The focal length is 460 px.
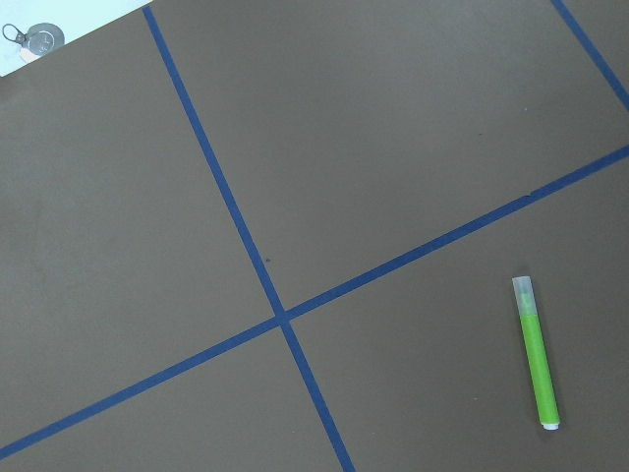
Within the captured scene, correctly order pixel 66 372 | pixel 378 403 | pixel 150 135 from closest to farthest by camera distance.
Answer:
pixel 378 403
pixel 66 372
pixel 150 135

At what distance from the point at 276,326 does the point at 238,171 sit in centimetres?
16.8

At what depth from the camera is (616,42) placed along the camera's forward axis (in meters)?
0.465

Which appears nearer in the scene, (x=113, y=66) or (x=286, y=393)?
(x=286, y=393)

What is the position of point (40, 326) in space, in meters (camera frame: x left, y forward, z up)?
(0.286, 0.474, -0.093)

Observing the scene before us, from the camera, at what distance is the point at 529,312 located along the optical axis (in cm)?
41.4

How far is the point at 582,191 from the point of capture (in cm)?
44.0

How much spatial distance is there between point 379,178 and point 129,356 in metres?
0.310

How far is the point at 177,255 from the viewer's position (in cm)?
47.3

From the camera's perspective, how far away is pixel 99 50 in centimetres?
53.3

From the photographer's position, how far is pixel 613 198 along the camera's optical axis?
0.436m

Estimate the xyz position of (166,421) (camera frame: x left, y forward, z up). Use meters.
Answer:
(0.143, 0.441, -0.177)

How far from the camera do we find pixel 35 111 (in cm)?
52.6

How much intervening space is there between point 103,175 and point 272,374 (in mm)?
283

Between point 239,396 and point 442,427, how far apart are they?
0.191m

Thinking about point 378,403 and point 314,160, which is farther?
point 314,160

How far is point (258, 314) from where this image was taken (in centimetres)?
45.2

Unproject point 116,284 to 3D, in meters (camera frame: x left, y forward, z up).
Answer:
(0.206, 0.474, -0.049)

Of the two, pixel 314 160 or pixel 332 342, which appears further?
pixel 314 160

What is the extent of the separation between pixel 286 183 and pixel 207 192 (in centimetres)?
8.4

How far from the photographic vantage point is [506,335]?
1.387 feet

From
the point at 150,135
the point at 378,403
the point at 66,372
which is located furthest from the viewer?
the point at 150,135

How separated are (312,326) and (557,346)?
227 mm
